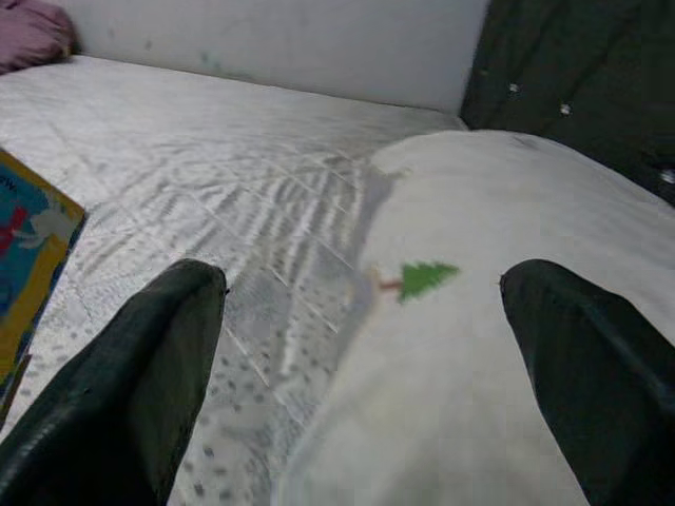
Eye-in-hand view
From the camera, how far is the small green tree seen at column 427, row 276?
30.7 centimetres
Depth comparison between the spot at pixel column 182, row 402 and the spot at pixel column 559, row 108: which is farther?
The spot at pixel column 559, row 108
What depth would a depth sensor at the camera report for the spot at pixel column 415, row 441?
21.6 centimetres
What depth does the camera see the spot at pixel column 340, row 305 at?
47.4 centimetres
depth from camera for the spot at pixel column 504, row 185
37.5 centimetres
